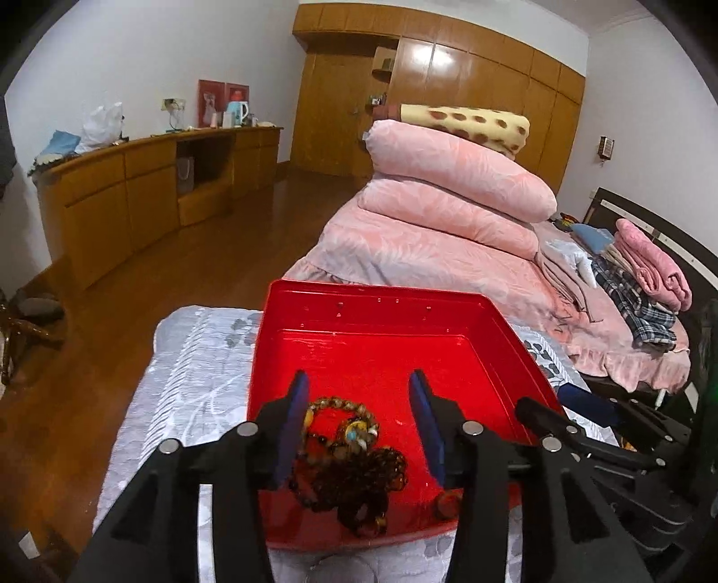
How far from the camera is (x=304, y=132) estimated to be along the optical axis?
317.4 centimetres

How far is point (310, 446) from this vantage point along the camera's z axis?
0.193 metres

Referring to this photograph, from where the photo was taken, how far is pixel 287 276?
73.4cm

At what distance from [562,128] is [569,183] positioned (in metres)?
0.699

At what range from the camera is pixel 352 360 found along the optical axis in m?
0.282

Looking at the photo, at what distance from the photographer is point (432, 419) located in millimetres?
84

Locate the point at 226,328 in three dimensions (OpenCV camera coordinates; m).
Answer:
(-0.146, 0.025, 0.279)

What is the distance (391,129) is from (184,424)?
830mm

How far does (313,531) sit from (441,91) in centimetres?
337.5

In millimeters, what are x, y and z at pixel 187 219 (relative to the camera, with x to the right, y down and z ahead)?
(-1073, -536, 1418)

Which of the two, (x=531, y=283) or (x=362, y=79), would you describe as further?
(x=362, y=79)

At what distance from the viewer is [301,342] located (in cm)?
28.8

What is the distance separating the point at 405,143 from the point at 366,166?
115.93 inches

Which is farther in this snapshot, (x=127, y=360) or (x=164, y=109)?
(x=164, y=109)

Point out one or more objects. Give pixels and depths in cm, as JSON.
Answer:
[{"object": "red tray", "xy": [372, 309], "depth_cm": 29.5}]

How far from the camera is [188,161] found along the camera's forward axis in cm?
128.4

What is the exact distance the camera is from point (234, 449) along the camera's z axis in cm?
6.3

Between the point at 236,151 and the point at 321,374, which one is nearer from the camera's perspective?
the point at 321,374
